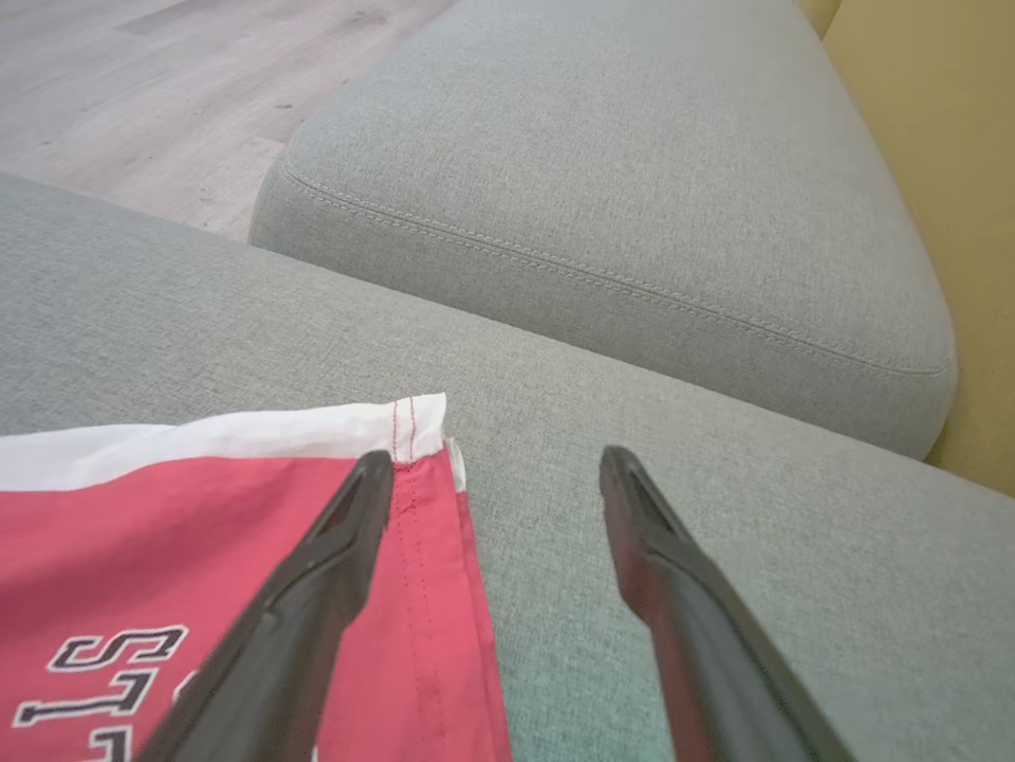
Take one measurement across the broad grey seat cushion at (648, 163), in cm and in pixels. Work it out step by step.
Actual size ≈ 48.7 cm
Endpoints: (371, 74), (924, 252)
Size in the image = sqrt((924 - 371)^2 + (252 - 74)^2) = 581 px
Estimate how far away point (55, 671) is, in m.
0.113
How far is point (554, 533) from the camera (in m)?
0.173
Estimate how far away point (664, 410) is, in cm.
23.3
